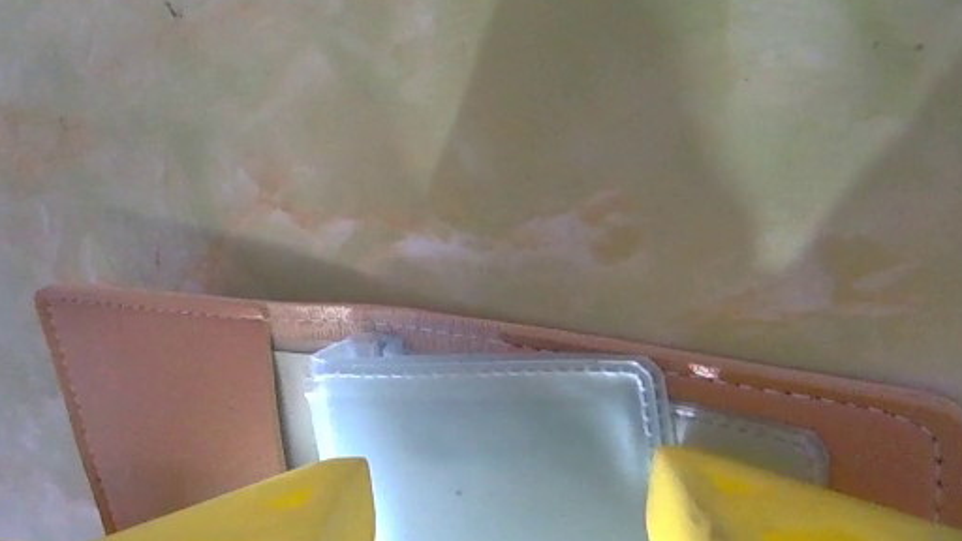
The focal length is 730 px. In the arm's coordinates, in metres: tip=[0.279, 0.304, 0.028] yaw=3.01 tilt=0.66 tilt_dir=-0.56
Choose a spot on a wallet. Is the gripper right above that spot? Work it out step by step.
Wallet: at (164, 372)
Going straight down, the gripper lands at: (531, 470)
Offset right in the image ≈ -0.082 m
Offset up in the image ≈ -0.004 m
Image right, in the arm's axes = (cos(yaw), sin(yaw)) = (cos(3.01), sin(3.01)) = (-0.991, 0.131)
Image up, in the arm's axes = (-sin(yaw), cos(yaw)) = (-0.131, -0.991)
Move = offset right × image right + offset up × image up = -0.082 × (-0.991, 0.131) + (-0.004) × (-0.131, -0.991) = (0.082, -0.007) m
Target = tip + move = (0.279, 0.304) + (0.082, -0.007) = (0.361, 0.297) m
Length of the move = √(0.082² + (-0.007)²) = 0.082 m
Lined up (within 0.02 m)? 0.082 ≥ 0.02, so no
